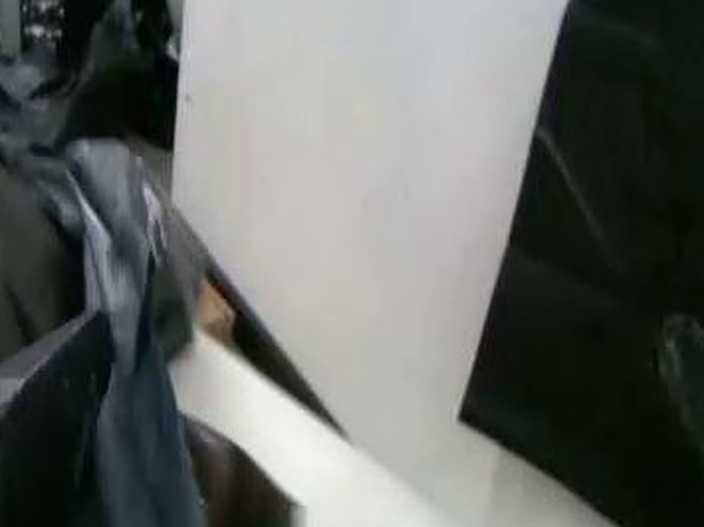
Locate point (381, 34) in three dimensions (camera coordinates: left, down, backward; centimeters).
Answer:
(-2.6, -15.5, -59.8)

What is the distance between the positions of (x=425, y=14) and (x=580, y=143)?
0.191m

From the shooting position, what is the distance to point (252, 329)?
0.823 meters

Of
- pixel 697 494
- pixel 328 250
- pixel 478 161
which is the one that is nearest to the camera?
pixel 697 494

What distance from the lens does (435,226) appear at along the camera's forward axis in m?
0.569

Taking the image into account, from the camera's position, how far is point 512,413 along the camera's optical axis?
46.6cm

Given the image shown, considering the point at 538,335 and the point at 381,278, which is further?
the point at 381,278

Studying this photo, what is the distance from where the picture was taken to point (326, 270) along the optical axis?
69.5cm

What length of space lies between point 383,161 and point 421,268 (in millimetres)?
85

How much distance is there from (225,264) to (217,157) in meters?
0.107

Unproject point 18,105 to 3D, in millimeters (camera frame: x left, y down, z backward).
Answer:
(485, -172, -921)

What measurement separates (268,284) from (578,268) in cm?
43.9

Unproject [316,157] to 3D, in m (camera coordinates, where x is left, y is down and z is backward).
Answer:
(0.039, -0.083, -0.688)

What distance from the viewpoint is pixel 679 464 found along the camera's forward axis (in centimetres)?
39.6

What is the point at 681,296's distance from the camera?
386 mm

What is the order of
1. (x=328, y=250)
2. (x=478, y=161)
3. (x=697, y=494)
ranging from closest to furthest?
(x=697, y=494), (x=478, y=161), (x=328, y=250)

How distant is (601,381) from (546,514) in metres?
0.118

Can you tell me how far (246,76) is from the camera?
0.778 m

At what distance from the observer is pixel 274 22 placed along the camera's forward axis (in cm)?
72.4

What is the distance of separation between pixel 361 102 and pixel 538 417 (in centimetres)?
28.6

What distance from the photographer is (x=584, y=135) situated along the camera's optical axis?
1.356 feet

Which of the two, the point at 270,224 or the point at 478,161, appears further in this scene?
the point at 270,224
